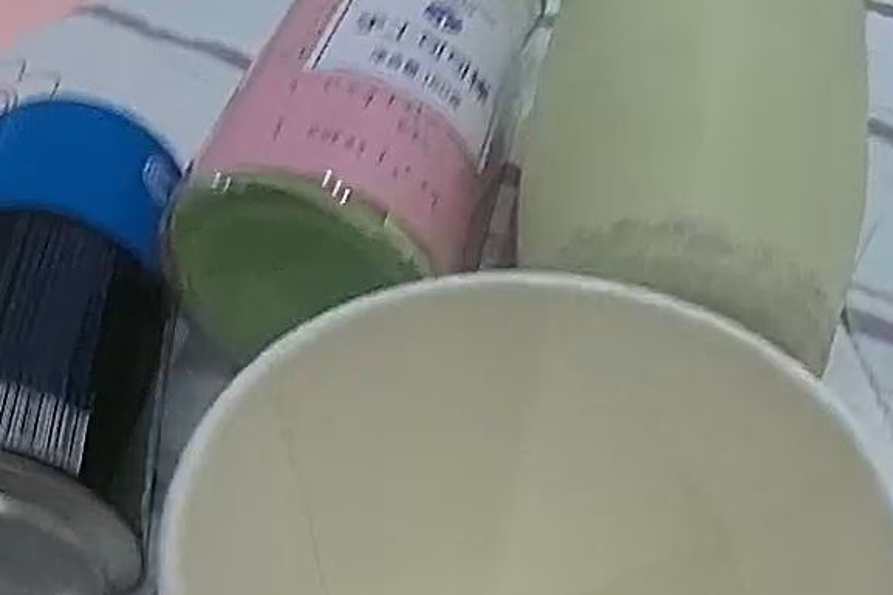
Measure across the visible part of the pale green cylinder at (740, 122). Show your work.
Physical size ≈ 7.0 cm
Edge pixels: (543, 67), (865, 158)
Size in pixels = √((865 − 543)² + (158 − 67)²) = 335 px
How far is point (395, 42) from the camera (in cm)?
20.3
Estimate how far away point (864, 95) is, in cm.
19.7
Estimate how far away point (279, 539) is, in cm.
10.3
